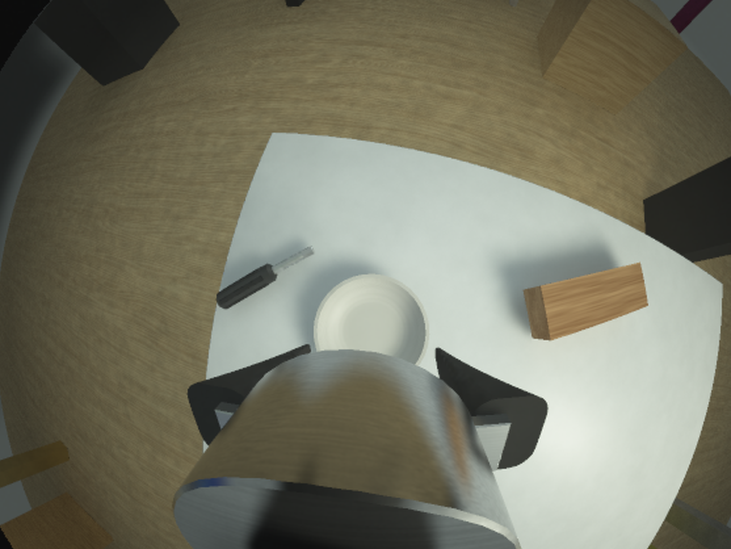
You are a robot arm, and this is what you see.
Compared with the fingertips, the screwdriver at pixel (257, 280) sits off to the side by 10.4 cm left.
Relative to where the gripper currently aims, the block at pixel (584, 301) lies 18.1 cm right and 1.3 cm up.
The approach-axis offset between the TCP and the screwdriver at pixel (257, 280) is 7.6 cm.
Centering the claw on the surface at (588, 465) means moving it 23.5 cm right and 17.7 cm down.
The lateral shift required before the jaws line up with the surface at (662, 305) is 35.3 cm right.
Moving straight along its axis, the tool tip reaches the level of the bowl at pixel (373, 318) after 8.1 cm.
